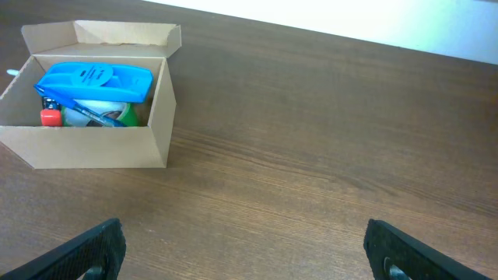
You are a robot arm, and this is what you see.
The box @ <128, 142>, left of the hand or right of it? Left.
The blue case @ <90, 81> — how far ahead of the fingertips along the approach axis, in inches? 10.4 in.
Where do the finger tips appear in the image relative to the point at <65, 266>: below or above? Above.
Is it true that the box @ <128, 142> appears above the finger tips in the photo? Yes.
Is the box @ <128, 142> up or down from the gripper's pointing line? Down.
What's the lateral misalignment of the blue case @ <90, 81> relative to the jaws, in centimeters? Left: 21.1 cm.
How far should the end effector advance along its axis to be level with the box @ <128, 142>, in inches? 8.5 in.
